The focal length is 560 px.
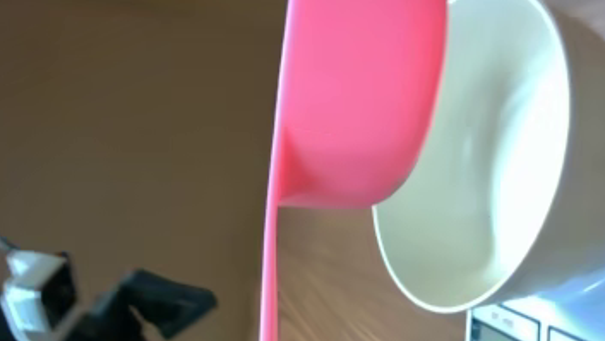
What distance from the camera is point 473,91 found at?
1.158 ft

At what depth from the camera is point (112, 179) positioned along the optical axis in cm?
101.0

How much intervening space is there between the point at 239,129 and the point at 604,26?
2.546ft

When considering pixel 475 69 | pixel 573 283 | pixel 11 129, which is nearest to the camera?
pixel 573 283

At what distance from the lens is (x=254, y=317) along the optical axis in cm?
109.6

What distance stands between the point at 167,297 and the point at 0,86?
727 millimetres

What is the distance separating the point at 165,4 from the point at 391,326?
740 millimetres

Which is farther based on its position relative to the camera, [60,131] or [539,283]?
[60,131]

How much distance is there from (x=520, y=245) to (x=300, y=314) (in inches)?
20.92

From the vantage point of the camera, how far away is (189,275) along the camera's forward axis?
41.52 inches

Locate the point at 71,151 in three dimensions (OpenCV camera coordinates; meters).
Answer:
(-0.420, -0.034, 0.993)

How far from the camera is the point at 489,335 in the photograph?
14.32 inches

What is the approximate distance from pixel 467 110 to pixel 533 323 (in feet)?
0.444

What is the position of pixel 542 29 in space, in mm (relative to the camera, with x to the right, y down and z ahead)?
(123, -72, 297)

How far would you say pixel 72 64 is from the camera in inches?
38.83

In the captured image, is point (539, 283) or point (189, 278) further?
point (189, 278)

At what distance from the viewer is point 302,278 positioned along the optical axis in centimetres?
81.7

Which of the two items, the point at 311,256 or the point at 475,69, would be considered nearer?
the point at 475,69

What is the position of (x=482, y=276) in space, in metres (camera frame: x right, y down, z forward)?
(0.102, 0.061, 0.316)

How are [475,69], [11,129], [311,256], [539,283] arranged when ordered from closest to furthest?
[539,283]
[475,69]
[311,256]
[11,129]

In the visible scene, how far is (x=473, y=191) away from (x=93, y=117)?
2.659 ft

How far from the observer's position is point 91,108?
997 mm

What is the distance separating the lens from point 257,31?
3.472 ft
